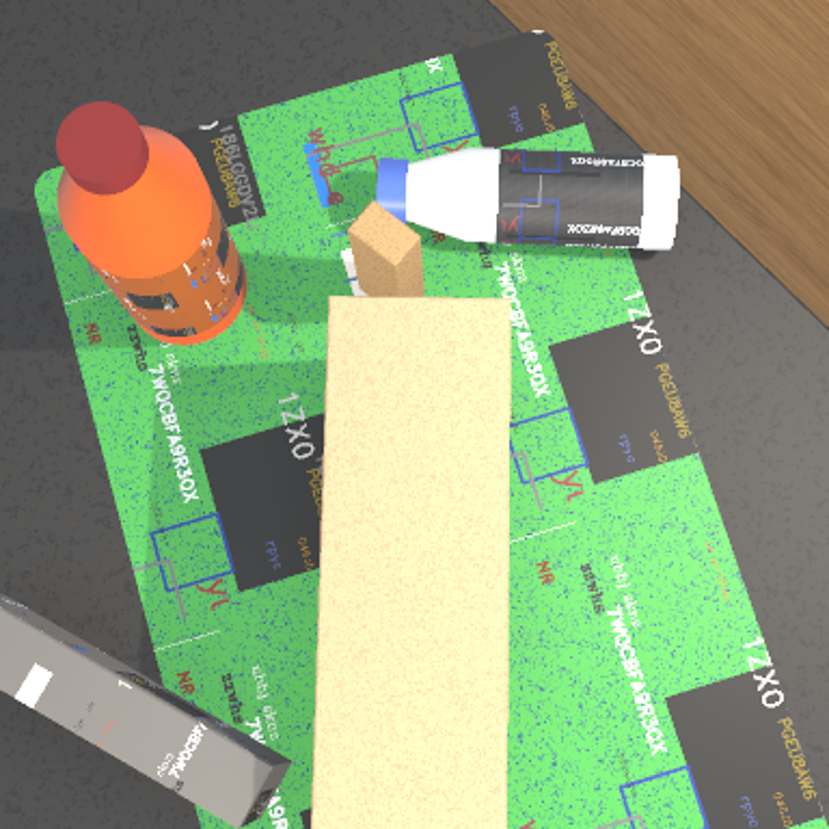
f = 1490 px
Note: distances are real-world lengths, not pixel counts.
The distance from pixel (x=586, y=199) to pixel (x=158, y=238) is 19.7 centimetres.
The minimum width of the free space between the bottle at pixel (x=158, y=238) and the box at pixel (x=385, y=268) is 5.2 centimetres.
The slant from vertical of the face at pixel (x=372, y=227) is 89°.
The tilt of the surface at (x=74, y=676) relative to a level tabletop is 0°.
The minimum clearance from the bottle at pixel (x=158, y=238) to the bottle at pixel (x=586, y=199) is 6.4 centimetres.
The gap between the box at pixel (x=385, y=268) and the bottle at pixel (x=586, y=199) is 1.2 centimetres.
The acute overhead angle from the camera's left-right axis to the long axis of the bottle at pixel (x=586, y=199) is 3°.
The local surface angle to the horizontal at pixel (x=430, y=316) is 0°.
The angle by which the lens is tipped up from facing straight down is 12°.
